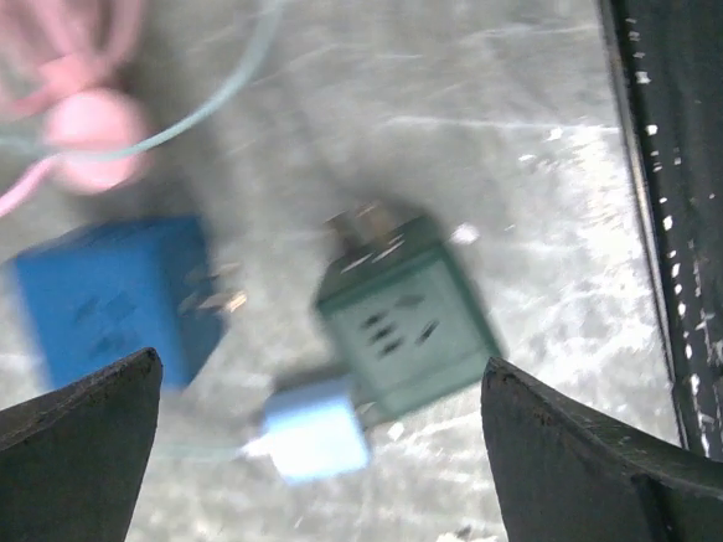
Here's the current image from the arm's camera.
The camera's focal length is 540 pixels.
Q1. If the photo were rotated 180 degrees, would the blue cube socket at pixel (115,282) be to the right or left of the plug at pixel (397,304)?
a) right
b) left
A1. a)

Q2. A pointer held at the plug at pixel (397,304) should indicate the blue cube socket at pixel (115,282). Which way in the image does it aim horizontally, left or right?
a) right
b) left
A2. b)

